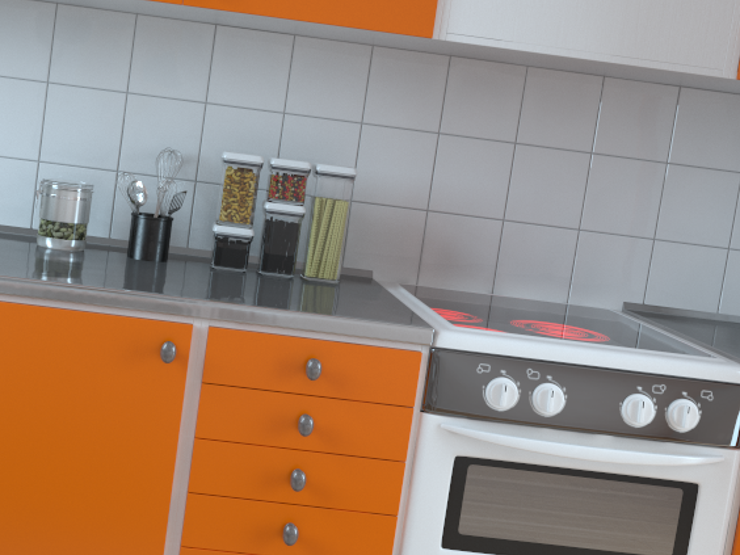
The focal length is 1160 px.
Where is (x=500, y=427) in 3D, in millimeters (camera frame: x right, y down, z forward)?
(239, 277, 2224)

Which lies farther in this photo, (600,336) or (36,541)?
(600,336)

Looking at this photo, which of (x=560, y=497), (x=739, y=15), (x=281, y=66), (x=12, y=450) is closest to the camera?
(x=12, y=450)

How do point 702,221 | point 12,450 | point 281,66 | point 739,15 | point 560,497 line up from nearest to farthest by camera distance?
point 12,450 < point 560,497 < point 739,15 < point 281,66 < point 702,221

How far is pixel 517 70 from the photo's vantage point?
282 centimetres

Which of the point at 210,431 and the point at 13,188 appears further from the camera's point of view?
the point at 13,188

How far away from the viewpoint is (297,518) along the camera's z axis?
218cm

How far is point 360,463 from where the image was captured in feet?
7.18

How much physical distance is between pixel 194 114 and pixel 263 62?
0.66ft

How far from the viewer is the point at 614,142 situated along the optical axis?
288 centimetres

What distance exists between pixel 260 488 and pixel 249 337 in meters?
0.29

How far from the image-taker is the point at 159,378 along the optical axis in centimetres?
210

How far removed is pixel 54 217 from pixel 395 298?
2.50 feet

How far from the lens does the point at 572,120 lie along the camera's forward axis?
2.86m

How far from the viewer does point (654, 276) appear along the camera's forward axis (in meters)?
2.95

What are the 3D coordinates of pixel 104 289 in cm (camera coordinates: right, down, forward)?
(-48, 2, 207)

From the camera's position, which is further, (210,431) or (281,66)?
(281,66)

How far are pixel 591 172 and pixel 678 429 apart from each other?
2.70 ft

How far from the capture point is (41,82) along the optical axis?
8.65ft

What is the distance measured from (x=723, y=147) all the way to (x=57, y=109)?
1.60 m

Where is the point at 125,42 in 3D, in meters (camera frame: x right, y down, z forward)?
(-0.57, -0.55, 2.65)

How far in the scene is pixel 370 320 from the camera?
7.08 feet

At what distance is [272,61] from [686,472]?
1.27m
